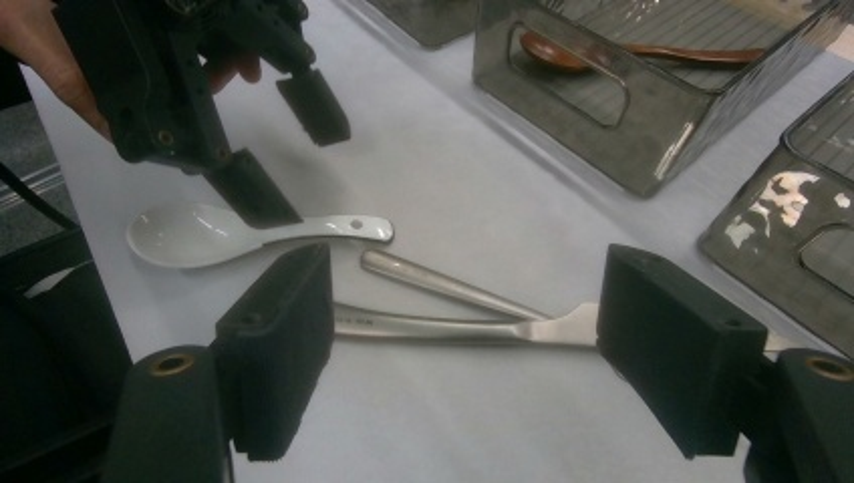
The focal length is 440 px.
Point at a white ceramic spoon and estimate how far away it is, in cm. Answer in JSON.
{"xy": [186, 236], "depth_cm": 22.8}
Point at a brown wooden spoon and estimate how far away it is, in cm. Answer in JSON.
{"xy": [730, 59], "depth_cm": 31.7}
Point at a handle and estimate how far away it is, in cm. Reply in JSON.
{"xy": [381, 262], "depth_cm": 23.2}
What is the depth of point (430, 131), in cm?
29.0
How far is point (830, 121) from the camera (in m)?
0.281
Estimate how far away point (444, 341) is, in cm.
20.7
